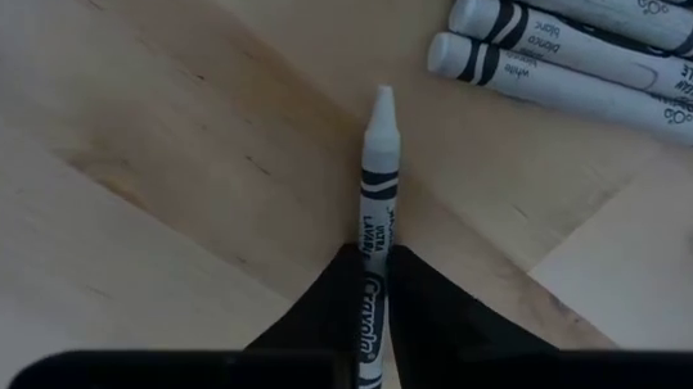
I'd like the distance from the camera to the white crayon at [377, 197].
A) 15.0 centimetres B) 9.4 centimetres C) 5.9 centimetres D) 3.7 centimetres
B)
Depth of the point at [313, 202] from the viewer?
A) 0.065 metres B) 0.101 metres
B)
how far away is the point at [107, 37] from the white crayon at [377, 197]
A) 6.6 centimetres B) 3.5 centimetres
A)
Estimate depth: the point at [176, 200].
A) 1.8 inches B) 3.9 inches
B)
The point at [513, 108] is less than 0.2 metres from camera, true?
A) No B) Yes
B)
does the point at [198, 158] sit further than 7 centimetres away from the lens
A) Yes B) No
A)
